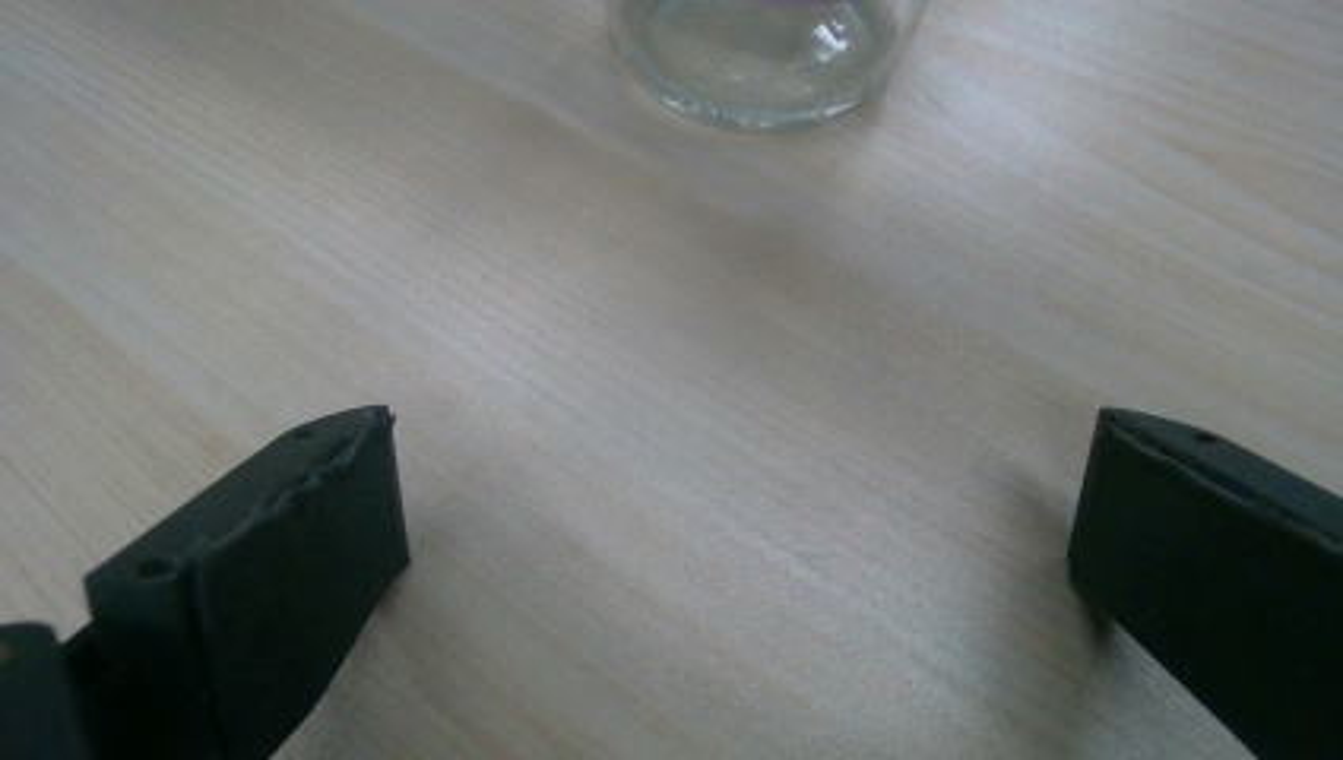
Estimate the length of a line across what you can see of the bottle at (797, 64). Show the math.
Physical size: about 5.6 cm
Endpoints: (628, 64), (894, 64)
Apparent size = 894 - 628 = 266 px
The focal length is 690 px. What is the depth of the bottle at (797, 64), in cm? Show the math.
Depth = focal length * physical size / apparent size = 690 * 5.6 / 266 = 14.5 cm
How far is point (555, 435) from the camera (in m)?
0.107
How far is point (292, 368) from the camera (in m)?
0.112
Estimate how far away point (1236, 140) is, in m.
0.135
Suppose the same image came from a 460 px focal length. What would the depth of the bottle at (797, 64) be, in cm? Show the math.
Depth = focal length * physical size / apparent size = 460 * 5.6 / 266 = 9.7 cm
